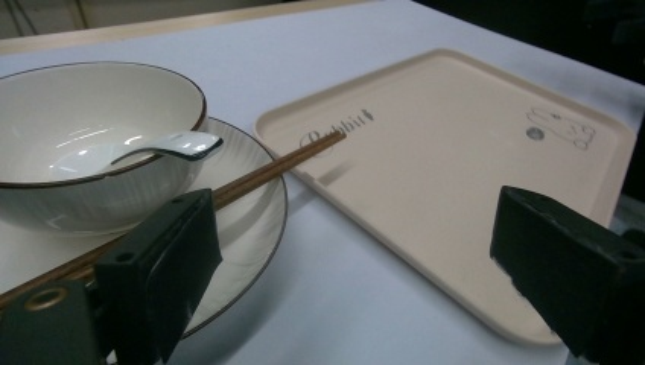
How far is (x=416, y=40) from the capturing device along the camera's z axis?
1.761 ft

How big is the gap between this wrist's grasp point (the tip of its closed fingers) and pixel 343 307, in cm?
9.7

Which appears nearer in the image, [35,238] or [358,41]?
[35,238]

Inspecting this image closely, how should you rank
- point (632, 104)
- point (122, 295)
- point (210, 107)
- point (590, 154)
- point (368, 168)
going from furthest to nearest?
point (632, 104) → point (590, 154) → point (210, 107) → point (368, 168) → point (122, 295)

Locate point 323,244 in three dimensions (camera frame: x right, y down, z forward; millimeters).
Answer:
(2, 40, 215)

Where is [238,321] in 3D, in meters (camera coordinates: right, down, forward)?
(-0.043, 0.073, 0.171)

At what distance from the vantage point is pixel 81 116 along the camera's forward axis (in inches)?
7.92

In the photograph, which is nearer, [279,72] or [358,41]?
[279,72]

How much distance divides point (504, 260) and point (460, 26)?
2.197 ft

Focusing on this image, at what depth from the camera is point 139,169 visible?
0.140 metres

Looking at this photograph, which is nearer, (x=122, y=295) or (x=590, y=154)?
(x=122, y=295)

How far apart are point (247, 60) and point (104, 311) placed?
380mm

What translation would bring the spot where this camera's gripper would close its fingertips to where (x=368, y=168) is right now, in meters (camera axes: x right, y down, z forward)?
(0.029, -0.018, 0.161)

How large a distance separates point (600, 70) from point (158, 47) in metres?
0.692

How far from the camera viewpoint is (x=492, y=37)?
613 mm

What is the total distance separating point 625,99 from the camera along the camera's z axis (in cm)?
47.8

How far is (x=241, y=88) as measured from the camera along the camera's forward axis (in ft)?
1.128

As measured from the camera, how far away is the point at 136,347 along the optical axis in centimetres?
6.2

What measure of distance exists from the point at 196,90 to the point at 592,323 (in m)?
0.196

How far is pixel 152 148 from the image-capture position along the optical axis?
0.455 feet

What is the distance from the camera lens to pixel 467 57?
0.476m

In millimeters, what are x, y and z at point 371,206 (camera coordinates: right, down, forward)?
(38, 18, 243)

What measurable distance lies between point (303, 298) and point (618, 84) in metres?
0.627

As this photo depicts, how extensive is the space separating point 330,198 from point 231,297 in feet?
0.340

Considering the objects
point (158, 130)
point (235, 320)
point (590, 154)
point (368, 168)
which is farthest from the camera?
point (590, 154)

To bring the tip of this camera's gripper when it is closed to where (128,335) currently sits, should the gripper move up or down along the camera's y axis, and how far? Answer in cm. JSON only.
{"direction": "down", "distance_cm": 2.2}

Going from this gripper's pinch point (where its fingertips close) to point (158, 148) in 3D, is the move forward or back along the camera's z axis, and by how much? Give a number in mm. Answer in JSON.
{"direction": "forward", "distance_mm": 23}
